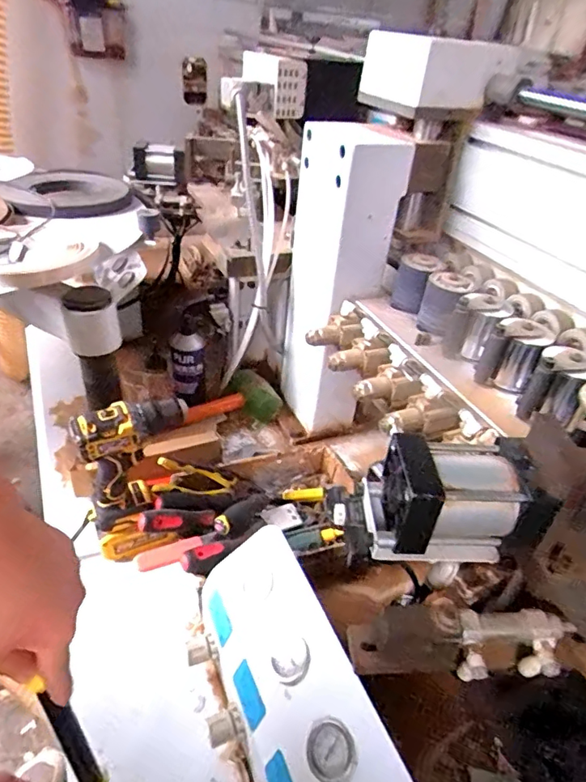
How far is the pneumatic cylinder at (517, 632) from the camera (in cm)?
39.6
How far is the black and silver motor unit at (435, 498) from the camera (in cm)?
43.0
